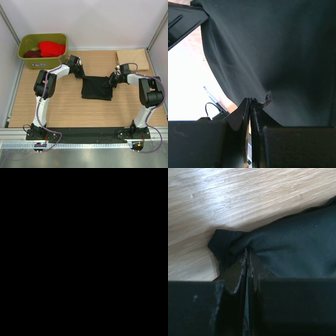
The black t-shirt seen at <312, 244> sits 87 mm from the gripper's fingertips.
